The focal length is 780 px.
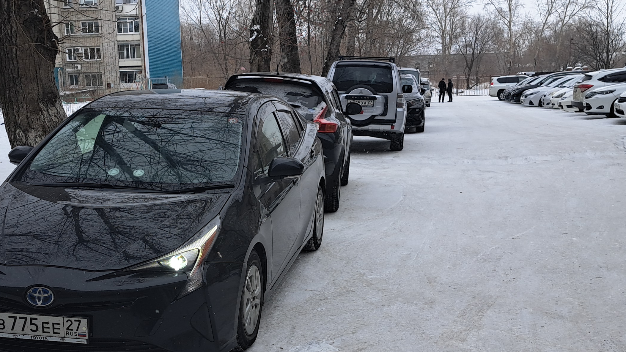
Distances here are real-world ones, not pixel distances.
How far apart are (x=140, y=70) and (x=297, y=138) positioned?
72880mm

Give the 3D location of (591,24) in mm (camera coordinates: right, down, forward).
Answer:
(23635, -12827, 69306)

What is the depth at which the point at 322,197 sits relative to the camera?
24.6 ft

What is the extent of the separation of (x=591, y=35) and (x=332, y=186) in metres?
53.6

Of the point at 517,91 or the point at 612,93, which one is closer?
the point at 612,93

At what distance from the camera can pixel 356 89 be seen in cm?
1535

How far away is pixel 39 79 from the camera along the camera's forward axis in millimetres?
8533

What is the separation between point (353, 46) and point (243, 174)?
34103mm

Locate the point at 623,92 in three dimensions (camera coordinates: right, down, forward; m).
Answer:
(9.18, -2.44, 24.09)

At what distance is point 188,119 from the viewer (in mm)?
5541

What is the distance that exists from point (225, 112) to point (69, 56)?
69.1 metres

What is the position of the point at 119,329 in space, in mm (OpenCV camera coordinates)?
(-968, 769, 3828)

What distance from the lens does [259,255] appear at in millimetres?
4790

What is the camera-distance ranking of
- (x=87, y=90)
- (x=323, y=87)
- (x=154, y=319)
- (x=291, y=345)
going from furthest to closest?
1. (x=87, y=90)
2. (x=323, y=87)
3. (x=291, y=345)
4. (x=154, y=319)

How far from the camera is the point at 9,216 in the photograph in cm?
446

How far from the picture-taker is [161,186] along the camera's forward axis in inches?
190

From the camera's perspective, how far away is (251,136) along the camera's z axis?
5.43 m

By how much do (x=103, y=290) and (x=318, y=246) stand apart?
12.0 ft

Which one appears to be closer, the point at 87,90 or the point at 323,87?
the point at 323,87

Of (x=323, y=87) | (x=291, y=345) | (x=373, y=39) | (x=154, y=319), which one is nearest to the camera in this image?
(x=154, y=319)

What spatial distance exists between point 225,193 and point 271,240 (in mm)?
569

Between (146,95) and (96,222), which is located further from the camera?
(146,95)

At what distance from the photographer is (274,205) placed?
206 inches
